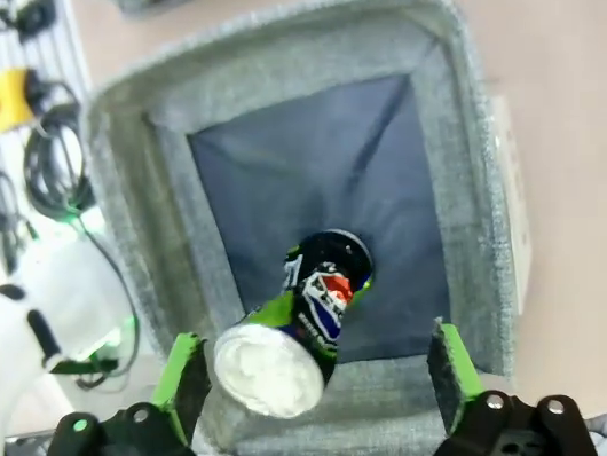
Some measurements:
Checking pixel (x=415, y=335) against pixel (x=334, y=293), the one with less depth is pixel (x=334, y=293).
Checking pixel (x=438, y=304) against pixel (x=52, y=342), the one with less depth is pixel (x=438, y=304).
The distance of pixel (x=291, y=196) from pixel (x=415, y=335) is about fourteen centimetres.
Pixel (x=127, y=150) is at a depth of twenty-six centimetres.
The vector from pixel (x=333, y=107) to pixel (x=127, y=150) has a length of fourteen centimetres.
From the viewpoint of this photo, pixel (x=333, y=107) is twenty-six centimetres away.
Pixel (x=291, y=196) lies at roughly twenty-nine centimetres from the camera.
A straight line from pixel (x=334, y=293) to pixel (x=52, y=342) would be thirty-four centimetres long.
